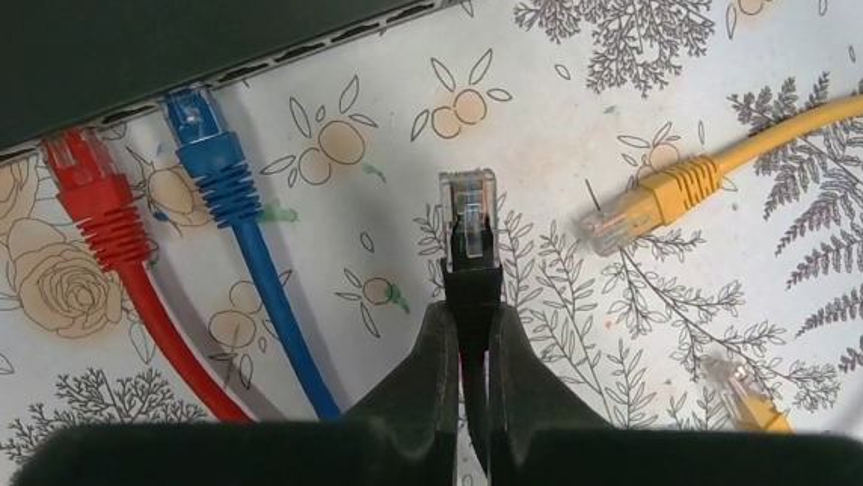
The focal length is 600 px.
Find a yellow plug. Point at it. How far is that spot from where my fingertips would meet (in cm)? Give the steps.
Where the fingertips would meet: at (477, 320), depth ≈ 14.9 cm
Yellow plug: at (669, 192), depth ≈ 17.0 cm
Forward = object depth − fingertip depth = 17.0 − 14.9 = 2.1 cm
Right of the fingertips ≈ 5.5 cm
Down from the fingertips ≈ -3.4 cm
Straight-line distance = √(forward² + right² + down²) = √(2.1² + 5.5² + (-3.4)²) = 6.8 cm
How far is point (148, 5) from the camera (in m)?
0.126
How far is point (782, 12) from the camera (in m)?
0.176
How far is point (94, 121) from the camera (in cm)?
13.3
